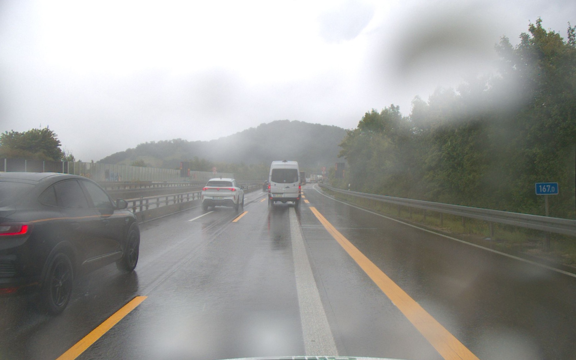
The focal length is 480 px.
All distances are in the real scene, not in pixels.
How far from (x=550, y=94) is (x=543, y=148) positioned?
203 cm

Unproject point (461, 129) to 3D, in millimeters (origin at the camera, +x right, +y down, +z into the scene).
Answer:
(8655, -2312, 24779)

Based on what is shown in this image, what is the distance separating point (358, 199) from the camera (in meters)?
37.6

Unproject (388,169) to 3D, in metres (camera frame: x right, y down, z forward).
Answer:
(8.64, -0.67, 43.86)

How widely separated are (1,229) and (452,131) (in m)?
24.7

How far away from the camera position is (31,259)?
4.56 metres

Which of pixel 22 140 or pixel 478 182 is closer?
pixel 478 182

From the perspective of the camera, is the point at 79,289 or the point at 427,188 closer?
the point at 79,289

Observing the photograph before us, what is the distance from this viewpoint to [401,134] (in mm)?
35234

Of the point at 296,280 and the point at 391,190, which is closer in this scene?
the point at 296,280

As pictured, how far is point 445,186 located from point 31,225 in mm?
25864

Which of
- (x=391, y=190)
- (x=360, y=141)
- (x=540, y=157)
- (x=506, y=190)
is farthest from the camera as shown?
(x=360, y=141)

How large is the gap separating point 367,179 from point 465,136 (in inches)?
1093

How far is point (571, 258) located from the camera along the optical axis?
10.3 metres

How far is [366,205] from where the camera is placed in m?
31.6

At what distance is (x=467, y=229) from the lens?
50.3 feet

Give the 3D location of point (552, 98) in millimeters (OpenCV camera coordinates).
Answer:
(9053, -2591, 16858)

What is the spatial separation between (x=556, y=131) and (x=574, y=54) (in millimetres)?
2476

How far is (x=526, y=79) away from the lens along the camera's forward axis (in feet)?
62.2

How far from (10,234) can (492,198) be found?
20920mm

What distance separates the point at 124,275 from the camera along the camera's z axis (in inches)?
296

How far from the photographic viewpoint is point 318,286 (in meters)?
7.18

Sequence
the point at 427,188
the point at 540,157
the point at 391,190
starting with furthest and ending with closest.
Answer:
the point at 391,190
the point at 427,188
the point at 540,157
